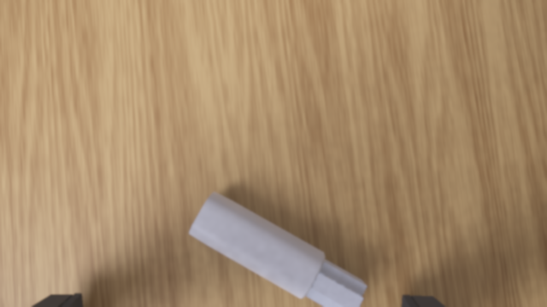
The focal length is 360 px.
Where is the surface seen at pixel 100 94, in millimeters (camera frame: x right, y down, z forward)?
(-59, -20, 125)

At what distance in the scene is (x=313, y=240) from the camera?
120 millimetres

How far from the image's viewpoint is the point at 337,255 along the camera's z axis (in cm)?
12.0

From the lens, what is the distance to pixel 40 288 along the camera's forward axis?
4.74 inches

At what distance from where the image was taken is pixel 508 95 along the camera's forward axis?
123 mm

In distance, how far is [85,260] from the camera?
0.12 metres

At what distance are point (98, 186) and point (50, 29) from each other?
0.189 ft

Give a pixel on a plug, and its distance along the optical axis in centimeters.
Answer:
(274, 254), 10.8 centimeters

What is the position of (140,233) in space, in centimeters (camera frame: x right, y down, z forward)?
(-4.4, 2.7, 12.1)

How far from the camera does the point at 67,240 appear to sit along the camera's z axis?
12.1 centimetres

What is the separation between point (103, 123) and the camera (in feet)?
0.41

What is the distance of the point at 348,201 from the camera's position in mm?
121

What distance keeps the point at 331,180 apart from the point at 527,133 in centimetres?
6.7

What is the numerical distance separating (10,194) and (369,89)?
126 millimetres
